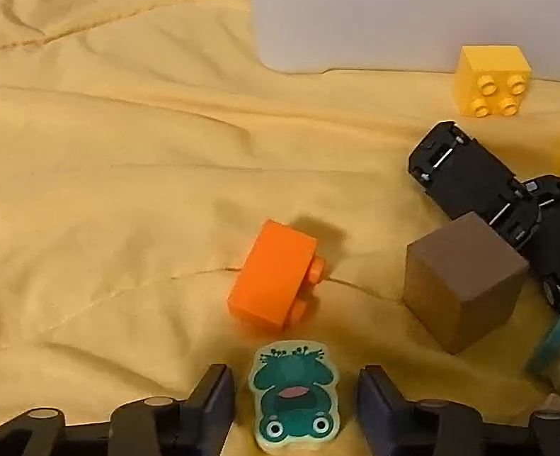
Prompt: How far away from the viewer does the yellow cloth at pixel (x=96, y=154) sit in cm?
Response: 22.5 centimetres

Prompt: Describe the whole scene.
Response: Small toys and blocks are scattered over a wrinkled yellow cloth, including an orange brick, a yellow brick, a brown cube and a black toy. A green frog-shaped item sits between the dark gripper fingers at the bottom. Part of a pale container shows at the top.

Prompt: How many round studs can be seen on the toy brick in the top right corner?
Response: Four studs

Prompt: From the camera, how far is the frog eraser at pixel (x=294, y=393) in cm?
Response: 14.3 centimetres

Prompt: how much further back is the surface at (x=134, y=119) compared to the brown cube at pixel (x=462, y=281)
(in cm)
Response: 8.6 centimetres

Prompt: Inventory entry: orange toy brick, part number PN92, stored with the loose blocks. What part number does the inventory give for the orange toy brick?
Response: The orange toy brick is listed as part number PN92.

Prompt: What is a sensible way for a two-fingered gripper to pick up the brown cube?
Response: Close the fingers on two opposite flat sides of the cube, keeping clear of the black toy beside it.

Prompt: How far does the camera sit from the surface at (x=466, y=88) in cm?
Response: 24.3 centimetres

